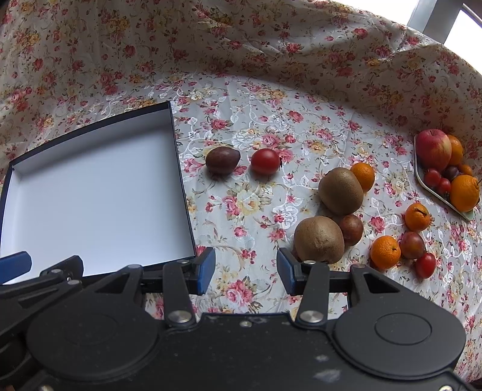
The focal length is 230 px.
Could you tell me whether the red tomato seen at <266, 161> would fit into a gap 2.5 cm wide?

No

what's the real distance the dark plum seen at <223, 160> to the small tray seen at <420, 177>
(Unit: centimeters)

33.4 cm

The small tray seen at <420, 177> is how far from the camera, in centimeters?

30.7 cm

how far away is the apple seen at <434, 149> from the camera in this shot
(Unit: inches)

10.8 in

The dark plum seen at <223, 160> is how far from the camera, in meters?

0.262 m

